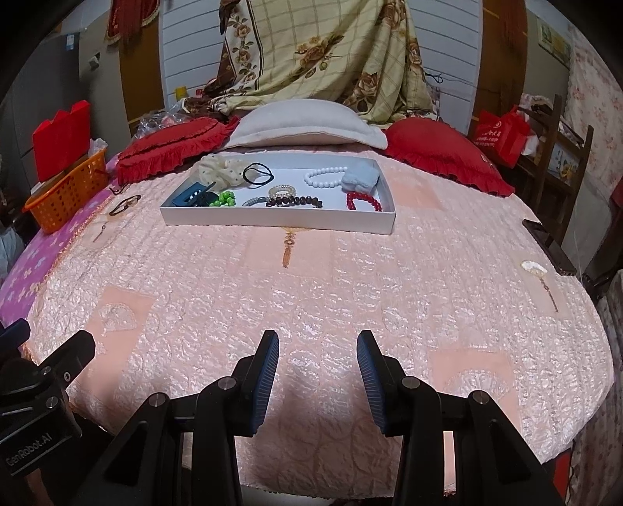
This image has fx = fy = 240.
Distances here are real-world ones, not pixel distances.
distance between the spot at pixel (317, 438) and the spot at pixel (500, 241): 38.9 centimeters
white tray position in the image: (278, 223)
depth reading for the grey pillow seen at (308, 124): 48.5 centimeters
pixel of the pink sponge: not in view
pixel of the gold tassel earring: (287, 249)
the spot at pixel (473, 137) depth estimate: 96.2 centimeters
